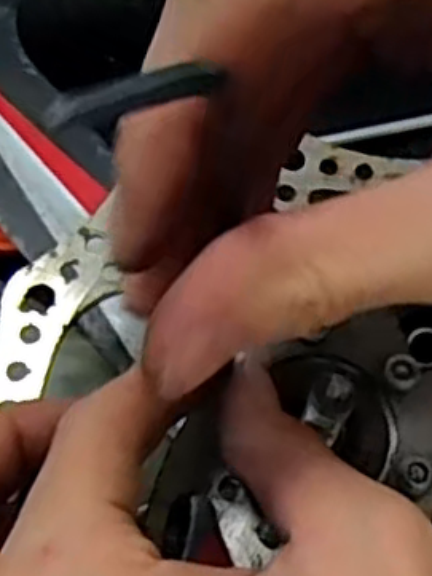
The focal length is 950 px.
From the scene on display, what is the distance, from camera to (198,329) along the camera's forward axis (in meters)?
0.140

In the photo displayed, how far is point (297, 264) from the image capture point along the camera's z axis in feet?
0.468

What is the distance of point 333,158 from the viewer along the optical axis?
0.807 feet

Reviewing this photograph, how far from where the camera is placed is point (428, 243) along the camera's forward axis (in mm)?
143

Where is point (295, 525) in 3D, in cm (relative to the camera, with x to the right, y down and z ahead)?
(1.4, 4.2, 16.5)

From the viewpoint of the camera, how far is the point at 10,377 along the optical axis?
0.220m

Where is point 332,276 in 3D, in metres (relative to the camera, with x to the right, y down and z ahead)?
(0.018, -0.002, 0.143)

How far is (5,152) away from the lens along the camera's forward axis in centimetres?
28.2

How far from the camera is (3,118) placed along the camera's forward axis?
285 mm

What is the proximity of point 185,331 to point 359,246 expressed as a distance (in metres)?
0.029

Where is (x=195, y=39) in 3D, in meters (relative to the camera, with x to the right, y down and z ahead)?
(-0.003, -0.034, 0.135)

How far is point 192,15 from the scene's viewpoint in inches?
5.33

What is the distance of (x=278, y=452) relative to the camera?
0.183 meters
